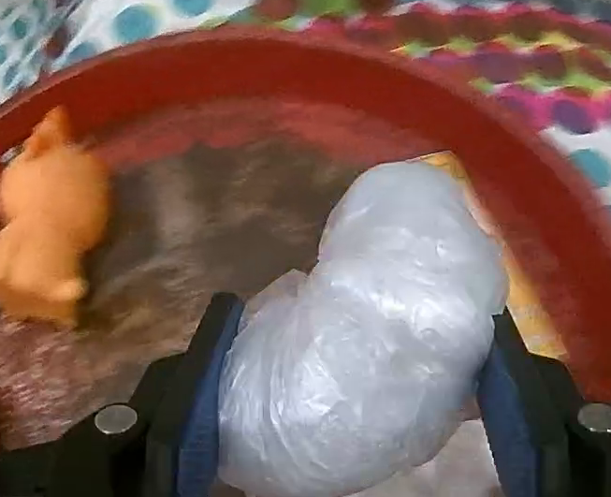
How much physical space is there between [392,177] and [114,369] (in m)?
0.155

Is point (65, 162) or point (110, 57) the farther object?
point (110, 57)

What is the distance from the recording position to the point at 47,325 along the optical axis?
23.2cm

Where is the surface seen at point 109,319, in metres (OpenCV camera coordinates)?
(-0.083, 0.032, 0.234)

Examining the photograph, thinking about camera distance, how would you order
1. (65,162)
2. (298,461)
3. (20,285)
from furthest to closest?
(65,162)
(20,285)
(298,461)

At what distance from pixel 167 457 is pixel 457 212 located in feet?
0.241

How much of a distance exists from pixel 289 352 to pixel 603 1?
344mm

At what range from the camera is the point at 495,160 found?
241mm

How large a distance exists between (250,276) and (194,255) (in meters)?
0.027

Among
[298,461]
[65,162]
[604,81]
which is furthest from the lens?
[604,81]

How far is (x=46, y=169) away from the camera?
0.688ft

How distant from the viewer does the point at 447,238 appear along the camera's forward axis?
109 mm

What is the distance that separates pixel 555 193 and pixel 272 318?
159mm

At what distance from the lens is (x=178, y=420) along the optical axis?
83 mm

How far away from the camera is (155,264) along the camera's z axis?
0.245 meters

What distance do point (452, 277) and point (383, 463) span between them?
0.037 meters

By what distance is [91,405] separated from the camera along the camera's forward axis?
21.6 centimetres

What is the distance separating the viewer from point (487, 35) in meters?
0.305

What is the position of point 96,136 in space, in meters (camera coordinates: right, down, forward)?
(-0.107, -0.054, 0.275)

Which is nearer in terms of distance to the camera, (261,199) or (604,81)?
(261,199)

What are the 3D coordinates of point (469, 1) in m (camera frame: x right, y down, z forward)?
(0.099, -0.150, 0.318)

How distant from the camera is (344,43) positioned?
250 millimetres

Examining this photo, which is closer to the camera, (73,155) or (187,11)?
(73,155)
